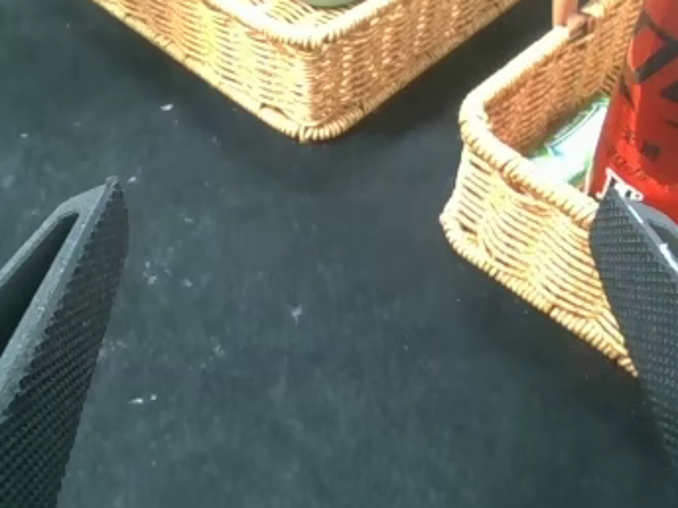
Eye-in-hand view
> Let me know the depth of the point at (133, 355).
0.269 m, roughly.
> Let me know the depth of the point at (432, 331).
0.276 m, roughly.
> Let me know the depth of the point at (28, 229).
0.310 m, roughly.
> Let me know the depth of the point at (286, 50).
0.306 m, roughly.
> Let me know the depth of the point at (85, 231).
0.105 m, roughly.
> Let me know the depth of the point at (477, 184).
0.273 m, roughly.
